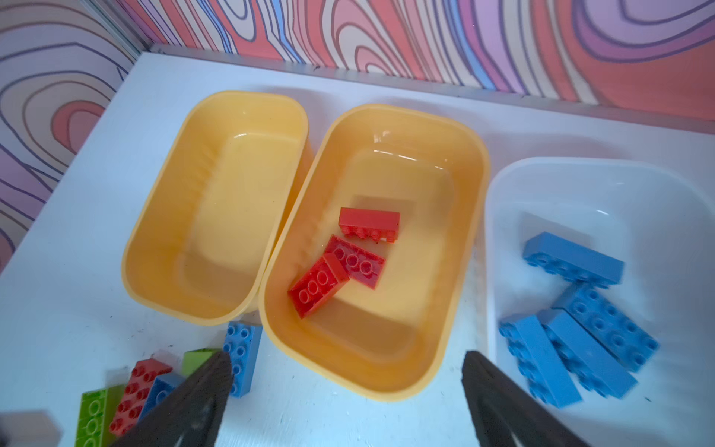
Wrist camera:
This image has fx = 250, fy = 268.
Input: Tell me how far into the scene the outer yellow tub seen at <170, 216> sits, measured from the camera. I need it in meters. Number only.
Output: 0.307
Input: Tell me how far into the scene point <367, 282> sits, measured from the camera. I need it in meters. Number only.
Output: 0.258
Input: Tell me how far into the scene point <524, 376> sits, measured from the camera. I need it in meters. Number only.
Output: 0.220
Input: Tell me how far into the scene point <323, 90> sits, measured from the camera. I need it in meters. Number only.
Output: 0.376
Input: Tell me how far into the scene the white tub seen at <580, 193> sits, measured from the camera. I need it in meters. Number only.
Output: 0.248
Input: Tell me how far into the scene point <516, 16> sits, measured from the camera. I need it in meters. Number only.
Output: 0.270
